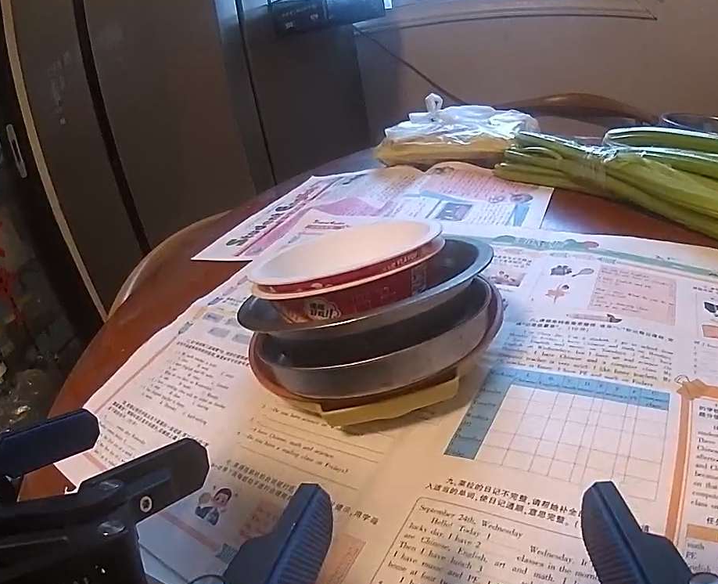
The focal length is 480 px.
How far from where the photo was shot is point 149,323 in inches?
17.26

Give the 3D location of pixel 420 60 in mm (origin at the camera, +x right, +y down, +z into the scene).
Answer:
(159, -742, 1402)

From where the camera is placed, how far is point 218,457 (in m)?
0.26

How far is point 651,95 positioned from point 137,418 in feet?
4.85

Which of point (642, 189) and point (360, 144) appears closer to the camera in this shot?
point (642, 189)

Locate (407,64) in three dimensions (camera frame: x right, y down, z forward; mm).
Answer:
(122, -735, 1422)

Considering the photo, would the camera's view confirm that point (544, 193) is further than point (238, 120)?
No

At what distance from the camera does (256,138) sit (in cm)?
104.9

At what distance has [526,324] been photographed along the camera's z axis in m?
0.30

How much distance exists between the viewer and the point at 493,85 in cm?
135.8

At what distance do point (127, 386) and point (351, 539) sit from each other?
243 millimetres

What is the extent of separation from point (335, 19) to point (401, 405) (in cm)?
106.9

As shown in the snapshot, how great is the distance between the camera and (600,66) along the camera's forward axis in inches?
46.79

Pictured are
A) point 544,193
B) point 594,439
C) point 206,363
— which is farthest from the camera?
point 544,193

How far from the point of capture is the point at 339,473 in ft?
0.76

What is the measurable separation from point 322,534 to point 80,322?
198.0cm

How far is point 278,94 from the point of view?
1102 mm

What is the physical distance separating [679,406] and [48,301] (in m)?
2.00

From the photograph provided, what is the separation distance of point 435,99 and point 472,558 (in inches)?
25.80

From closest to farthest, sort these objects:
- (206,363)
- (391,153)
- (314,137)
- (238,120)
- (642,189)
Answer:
(206,363)
(642,189)
(391,153)
(238,120)
(314,137)

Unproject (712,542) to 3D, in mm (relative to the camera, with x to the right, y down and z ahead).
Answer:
(144, 102, 139)

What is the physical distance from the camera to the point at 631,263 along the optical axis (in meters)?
0.34

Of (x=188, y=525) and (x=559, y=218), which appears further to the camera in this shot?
(x=559, y=218)
